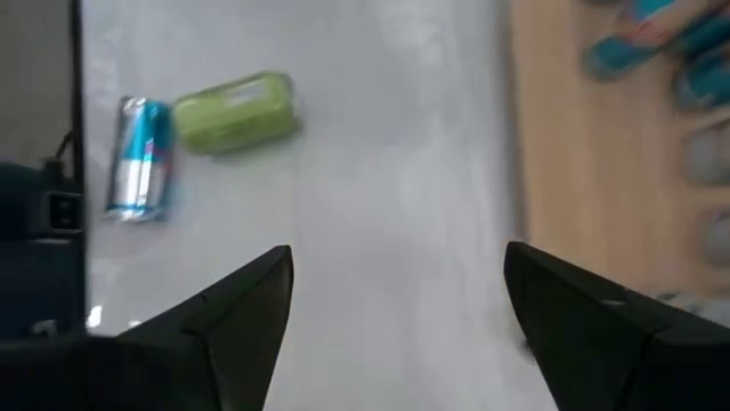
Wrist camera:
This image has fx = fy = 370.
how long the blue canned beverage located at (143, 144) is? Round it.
About 13 centimetres.
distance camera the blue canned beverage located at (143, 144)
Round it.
About 39 centimetres.
